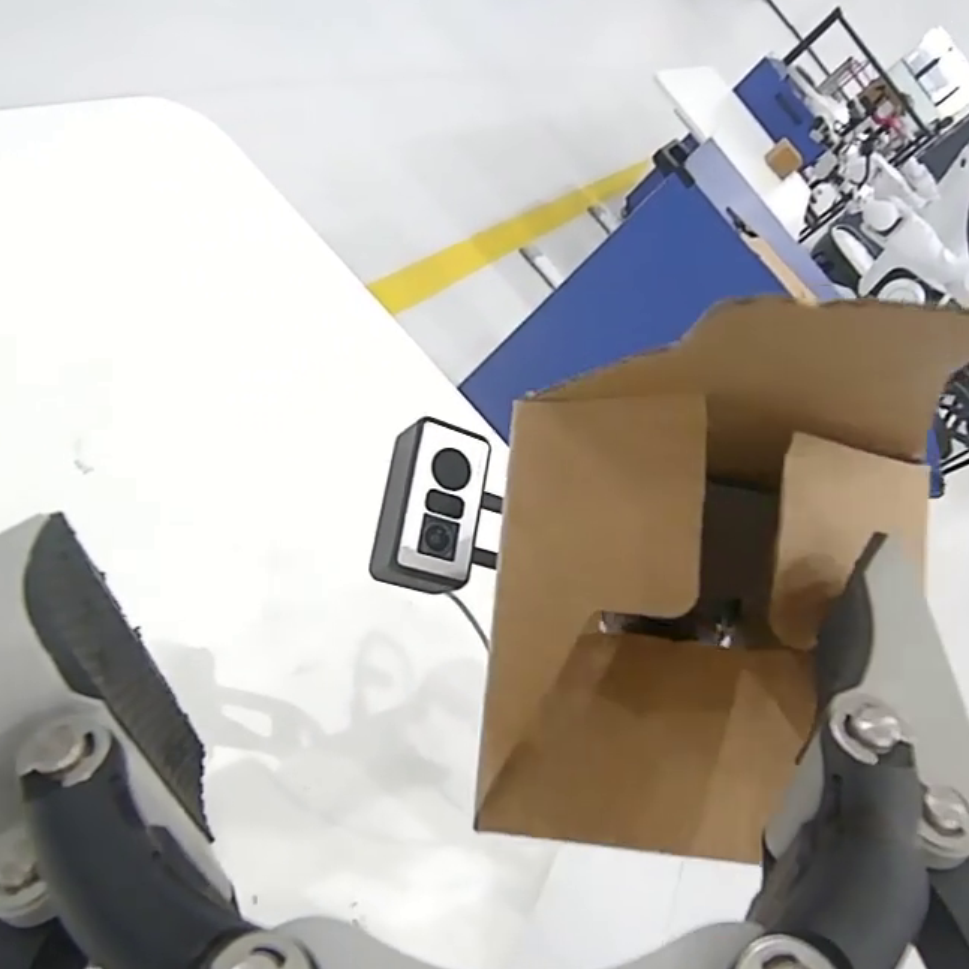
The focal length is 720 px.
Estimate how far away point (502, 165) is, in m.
2.511
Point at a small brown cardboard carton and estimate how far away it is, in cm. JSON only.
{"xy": [733, 466], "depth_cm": 15.2}
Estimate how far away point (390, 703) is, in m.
0.430
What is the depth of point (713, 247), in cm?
97.7
